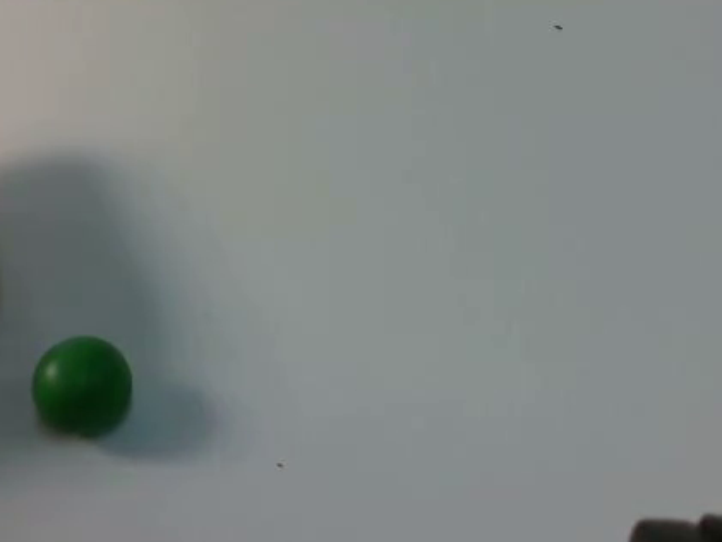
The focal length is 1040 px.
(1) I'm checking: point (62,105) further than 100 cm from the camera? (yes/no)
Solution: no
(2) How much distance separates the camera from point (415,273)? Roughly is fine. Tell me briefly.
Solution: Close to 54 cm.
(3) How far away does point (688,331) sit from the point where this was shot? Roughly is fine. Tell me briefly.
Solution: Estimated at 51 cm.
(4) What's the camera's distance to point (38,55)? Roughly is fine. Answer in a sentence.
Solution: I'd estimate 69 cm.
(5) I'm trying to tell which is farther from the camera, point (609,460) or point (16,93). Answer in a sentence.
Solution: Point (16,93) is farther.
